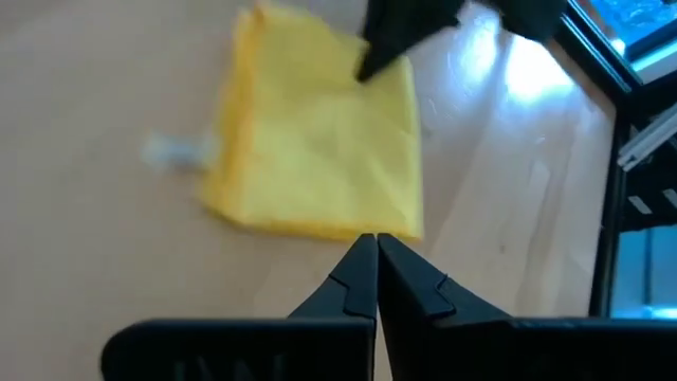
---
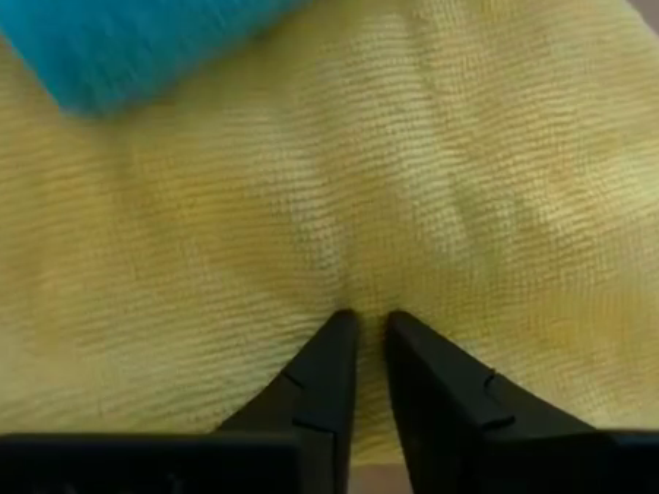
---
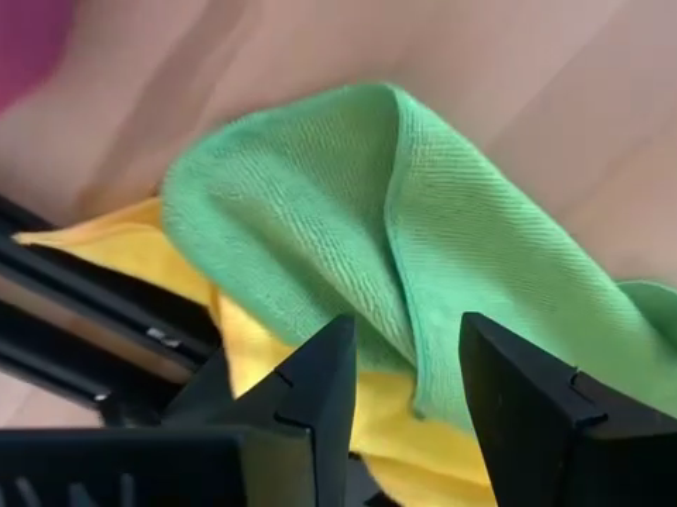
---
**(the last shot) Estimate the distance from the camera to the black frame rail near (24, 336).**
That's 22.0 cm.

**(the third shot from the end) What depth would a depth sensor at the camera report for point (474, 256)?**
Its depth is about 28.4 cm.

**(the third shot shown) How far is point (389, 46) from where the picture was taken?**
16.2 cm.

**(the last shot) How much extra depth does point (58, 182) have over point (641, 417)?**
About 13.6 cm.

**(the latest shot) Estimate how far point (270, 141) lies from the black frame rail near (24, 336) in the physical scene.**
roughly 15.5 cm

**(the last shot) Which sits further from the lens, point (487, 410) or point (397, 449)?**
Point (397, 449), I'd say.

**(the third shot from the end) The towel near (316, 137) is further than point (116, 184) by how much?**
6.0 cm.

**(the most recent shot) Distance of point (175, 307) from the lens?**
Somewhere near 21.4 cm.

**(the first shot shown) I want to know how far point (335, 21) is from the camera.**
Roughly 29.3 cm.

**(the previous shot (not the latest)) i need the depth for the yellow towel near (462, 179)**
The yellow towel near (462, 179) sits about 9.9 cm away.

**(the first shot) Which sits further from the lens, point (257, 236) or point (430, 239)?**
That's point (430, 239).

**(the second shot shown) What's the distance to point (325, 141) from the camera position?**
Looks like 9.7 cm.

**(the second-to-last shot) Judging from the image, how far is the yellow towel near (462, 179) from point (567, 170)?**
roughly 2.4 cm

